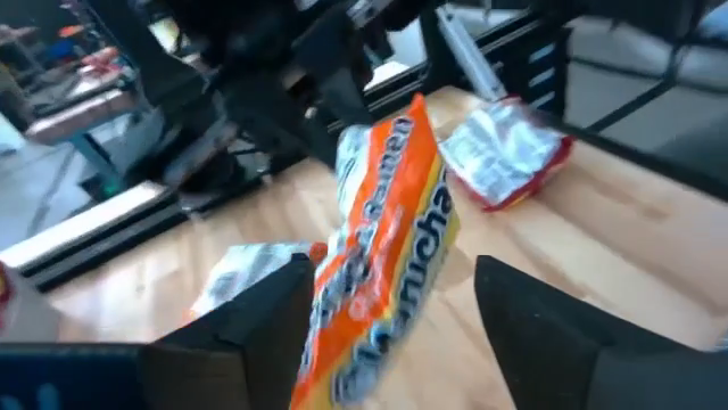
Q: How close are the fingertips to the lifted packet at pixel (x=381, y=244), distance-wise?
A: About 1.6 centimeters.
